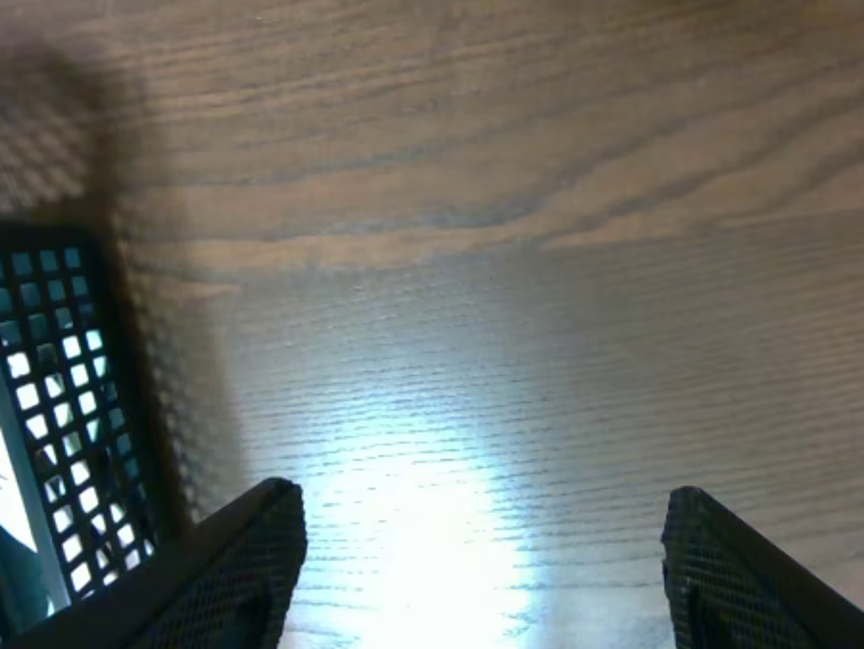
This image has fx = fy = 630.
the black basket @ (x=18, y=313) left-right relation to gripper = left
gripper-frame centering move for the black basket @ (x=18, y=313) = left: 17.3 centimeters; down: 2.8 centimeters
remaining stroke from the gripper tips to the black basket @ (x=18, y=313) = 13.4 centimeters
